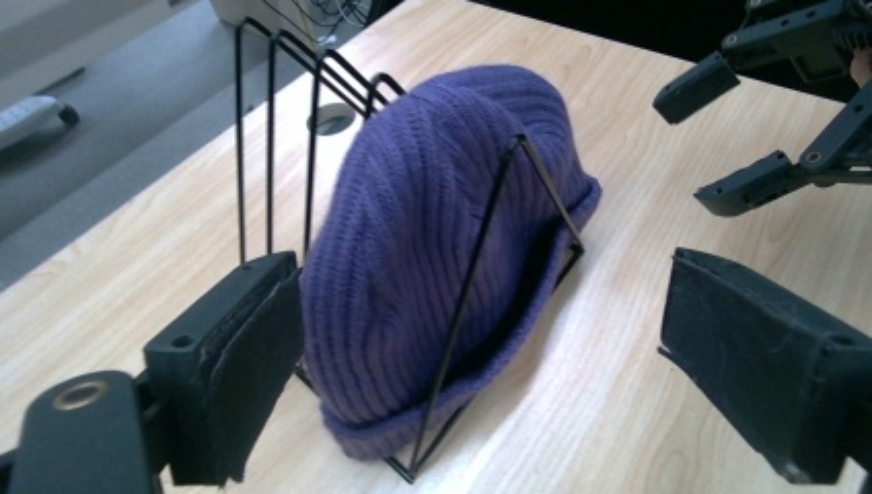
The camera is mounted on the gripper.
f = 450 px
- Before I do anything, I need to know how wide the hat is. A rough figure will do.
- 0.19 m.
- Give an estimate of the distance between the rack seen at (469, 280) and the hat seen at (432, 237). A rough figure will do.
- 0.02 m.
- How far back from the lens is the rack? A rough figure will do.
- 0.17 m.
